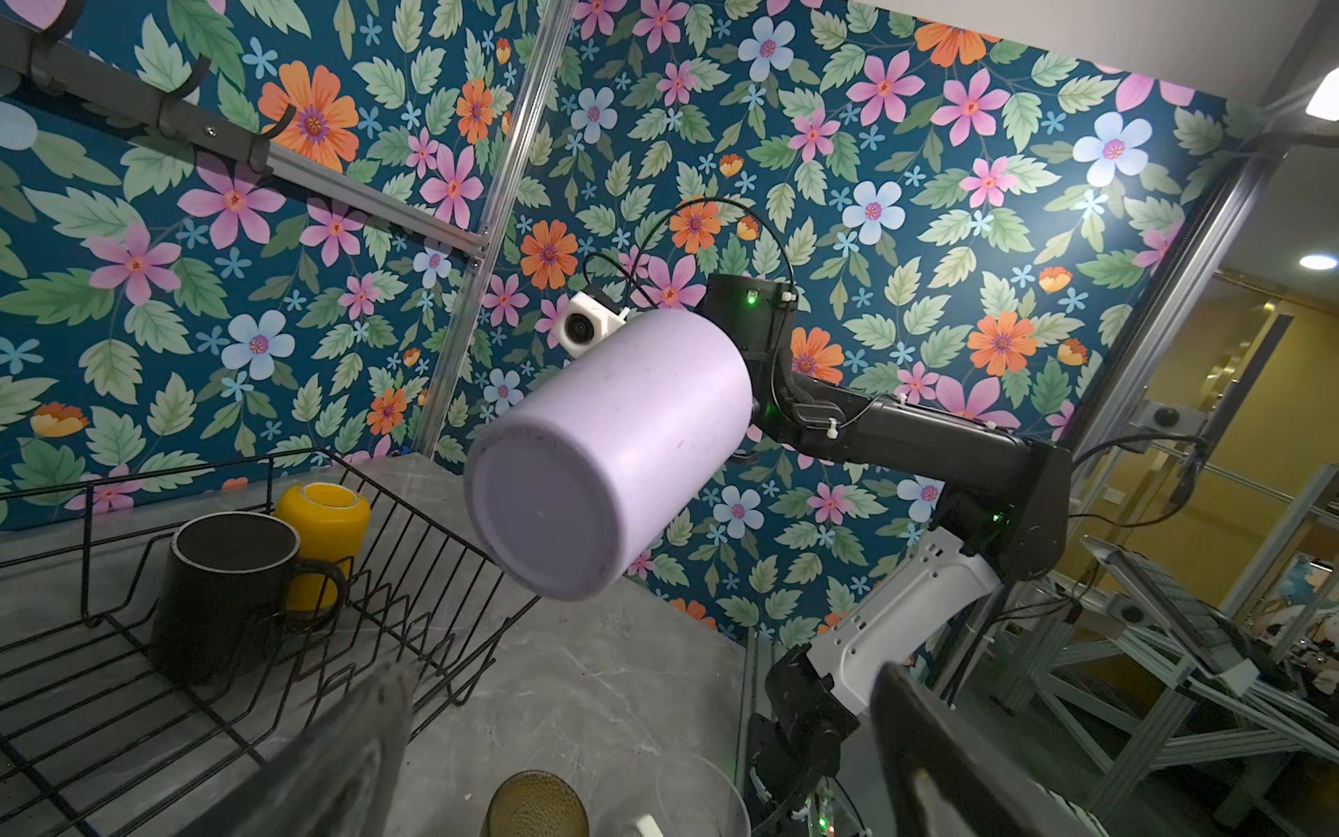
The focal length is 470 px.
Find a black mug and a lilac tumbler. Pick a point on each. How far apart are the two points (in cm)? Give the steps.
Black mug: at (234, 565), depth ≈ 35.1 cm
Lilac tumbler: at (588, 466), depth ≈ 13.4 cm
Gap across the image ≈ 30.3 cm
Depth gap = 35.1 - 13.4 = 21.7 cm
Straight-line distance = √(gap across the image² + depth gap²) = √(30.3² + 21.7²) = 37.3 cm
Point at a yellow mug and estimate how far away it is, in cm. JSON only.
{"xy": [323, 510], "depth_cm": 44.5}
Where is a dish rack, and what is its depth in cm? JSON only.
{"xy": [123, 748], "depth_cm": 32.6}
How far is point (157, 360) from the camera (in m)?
0.514
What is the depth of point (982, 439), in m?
0.401
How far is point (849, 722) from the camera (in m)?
0.457
